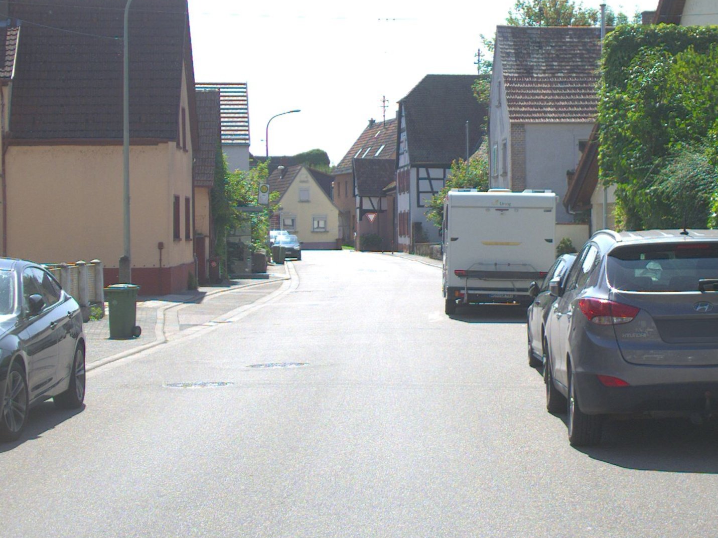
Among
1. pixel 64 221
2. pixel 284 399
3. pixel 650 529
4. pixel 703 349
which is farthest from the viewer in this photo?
pixel 64 221

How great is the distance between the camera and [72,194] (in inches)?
1937

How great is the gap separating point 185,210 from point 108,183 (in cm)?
236

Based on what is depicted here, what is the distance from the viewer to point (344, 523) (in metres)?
9.57

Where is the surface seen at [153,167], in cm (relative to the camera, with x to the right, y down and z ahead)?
(-591, -291, 4938)

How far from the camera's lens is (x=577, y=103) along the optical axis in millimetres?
66177

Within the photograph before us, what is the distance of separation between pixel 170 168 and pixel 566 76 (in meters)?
22.7

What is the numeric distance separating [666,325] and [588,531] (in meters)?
3.31

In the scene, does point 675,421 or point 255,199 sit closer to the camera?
point 675,421

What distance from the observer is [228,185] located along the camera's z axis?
60700 mm

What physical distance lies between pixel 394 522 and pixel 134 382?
1099 centimetres

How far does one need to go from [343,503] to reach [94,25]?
42.7m

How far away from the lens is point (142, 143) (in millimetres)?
42670

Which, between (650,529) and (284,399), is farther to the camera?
(284,399)

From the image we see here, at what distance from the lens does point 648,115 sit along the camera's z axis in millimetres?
25440

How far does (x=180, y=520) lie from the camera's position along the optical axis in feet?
32.3

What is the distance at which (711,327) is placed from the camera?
39.9ft

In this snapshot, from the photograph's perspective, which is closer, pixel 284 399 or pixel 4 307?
pixel 4 307

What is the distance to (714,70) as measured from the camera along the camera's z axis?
27266mm

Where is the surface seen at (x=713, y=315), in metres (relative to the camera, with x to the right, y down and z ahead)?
(2.53, 0.33, 12.26)

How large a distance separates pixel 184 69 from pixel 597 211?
15801mm

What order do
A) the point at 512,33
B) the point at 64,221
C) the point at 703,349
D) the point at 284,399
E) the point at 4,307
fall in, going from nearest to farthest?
the point at 703,349 < the point at 4,307 < the point at 284,399 < the point at 64,221 < the point at 512,33

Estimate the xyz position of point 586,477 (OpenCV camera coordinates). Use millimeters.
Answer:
(1521, 1383, 11482)
